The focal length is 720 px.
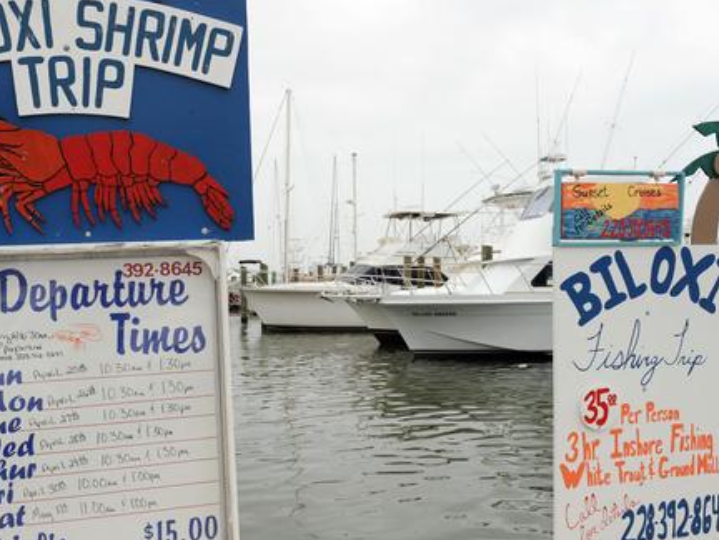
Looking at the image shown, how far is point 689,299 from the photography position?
10.9 feet

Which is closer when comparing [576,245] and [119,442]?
[119,442]

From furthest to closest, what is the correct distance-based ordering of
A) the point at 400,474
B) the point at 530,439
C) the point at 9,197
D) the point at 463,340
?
the point at 463,340 → the point at 530,439 → the point at 400,474 → the point at 9,197

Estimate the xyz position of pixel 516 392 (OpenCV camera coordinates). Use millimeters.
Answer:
(2883, 2259, 13643)

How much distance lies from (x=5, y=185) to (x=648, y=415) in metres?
2.78

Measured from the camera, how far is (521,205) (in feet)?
72.6

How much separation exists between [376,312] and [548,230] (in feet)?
18.5

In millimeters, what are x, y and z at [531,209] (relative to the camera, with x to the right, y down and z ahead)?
(4636, -1644, 20062)

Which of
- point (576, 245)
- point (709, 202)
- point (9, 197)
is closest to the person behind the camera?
point (9, 197)

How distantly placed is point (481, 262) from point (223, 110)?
58.7 feet

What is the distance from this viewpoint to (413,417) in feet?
37.4

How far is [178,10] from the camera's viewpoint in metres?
2.64

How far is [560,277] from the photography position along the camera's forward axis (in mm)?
3097

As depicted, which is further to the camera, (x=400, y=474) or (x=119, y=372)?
(x=400, y=474)

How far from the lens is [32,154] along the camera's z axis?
2476 mm

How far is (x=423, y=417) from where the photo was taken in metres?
11.4

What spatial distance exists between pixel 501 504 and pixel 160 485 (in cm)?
503

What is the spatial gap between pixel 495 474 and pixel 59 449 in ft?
20.7

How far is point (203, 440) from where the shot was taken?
273 centimetres

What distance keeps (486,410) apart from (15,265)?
33.4 feet

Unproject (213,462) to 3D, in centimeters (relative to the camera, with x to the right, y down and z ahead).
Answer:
(-56, 74, 273)

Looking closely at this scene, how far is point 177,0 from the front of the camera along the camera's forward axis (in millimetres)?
2634

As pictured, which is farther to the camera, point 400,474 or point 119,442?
point 400,474
